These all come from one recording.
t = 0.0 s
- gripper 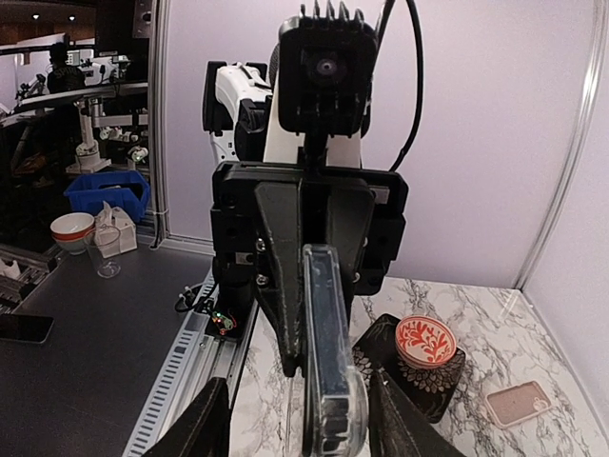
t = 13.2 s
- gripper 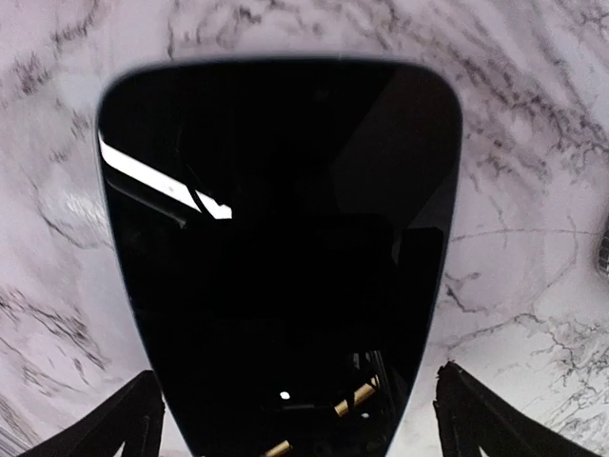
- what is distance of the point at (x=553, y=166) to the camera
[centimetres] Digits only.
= 8.8
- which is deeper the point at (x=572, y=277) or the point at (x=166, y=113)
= point at (x=572, y=277)
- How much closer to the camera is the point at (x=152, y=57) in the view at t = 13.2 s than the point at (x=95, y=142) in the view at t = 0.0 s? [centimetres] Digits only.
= 106.0
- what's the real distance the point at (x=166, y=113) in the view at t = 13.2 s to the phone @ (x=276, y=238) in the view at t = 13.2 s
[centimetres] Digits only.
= 4.4
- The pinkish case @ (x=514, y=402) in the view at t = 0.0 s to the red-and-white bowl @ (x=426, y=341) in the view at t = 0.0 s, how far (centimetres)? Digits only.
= 22.0
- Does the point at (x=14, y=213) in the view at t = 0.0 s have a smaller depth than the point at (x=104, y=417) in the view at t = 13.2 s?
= no
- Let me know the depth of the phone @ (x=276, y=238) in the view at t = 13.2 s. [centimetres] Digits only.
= 8.6
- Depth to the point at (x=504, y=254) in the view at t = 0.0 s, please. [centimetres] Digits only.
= 79.8
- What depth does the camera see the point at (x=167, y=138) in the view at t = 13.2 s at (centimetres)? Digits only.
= 7.9
